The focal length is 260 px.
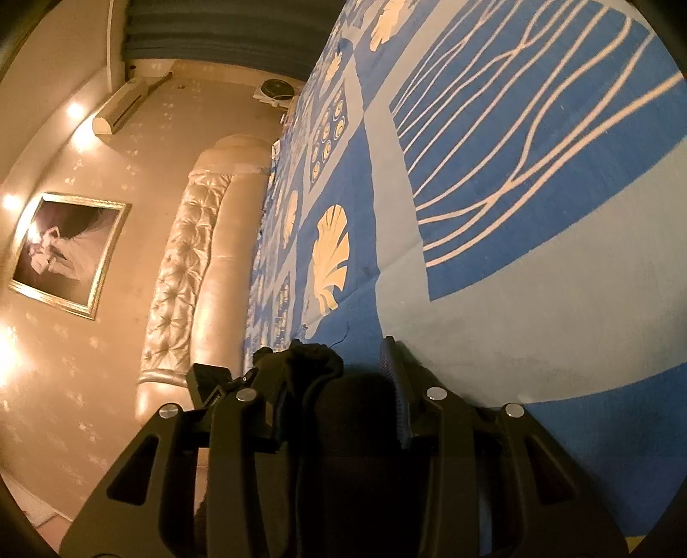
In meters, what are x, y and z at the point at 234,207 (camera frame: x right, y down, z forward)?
(-0.622, -0.416, 1.384)

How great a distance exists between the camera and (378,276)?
0.160 metres

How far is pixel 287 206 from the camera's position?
58.7cm

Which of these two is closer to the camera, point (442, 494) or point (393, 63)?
point (442, 494)

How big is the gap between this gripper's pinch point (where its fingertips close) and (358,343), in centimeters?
4.0

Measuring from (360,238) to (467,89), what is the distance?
0.125m

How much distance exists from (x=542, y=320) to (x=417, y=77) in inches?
6.90

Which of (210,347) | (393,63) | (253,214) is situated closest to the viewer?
(393,63)

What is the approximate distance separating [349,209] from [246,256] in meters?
1.193

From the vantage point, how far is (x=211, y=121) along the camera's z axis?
1.855 meters

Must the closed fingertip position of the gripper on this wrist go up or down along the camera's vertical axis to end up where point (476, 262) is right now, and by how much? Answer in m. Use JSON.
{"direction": "up", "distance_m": 0.043}

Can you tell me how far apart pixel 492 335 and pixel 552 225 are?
4.2cm

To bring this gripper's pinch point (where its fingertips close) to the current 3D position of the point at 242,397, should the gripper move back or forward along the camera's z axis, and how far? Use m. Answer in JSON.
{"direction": "back", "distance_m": 0.054}

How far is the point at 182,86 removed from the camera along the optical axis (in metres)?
1.904

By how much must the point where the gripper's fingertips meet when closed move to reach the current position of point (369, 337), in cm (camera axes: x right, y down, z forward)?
(1.4, -0.2, 2.8)

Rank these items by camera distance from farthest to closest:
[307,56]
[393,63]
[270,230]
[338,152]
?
[307,56] > [270,230] > [338,152] > [393,63]

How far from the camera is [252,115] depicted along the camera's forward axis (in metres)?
1.988

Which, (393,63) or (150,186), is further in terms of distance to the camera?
(150,186)

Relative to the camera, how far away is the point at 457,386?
0.292 ft

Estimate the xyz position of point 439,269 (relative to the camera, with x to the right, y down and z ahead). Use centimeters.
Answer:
(4.1, -0.5, 11.1)

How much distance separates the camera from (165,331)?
1.107 meters

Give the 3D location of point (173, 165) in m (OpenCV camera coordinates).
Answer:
(-1.338, -0.896, 1.627)

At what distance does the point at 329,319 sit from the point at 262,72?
2.968 metres

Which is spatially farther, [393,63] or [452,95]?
[393,63]

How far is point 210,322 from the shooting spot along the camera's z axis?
1.140 metres

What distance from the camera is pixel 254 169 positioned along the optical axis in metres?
1.483

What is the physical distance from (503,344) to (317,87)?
2.481 ft
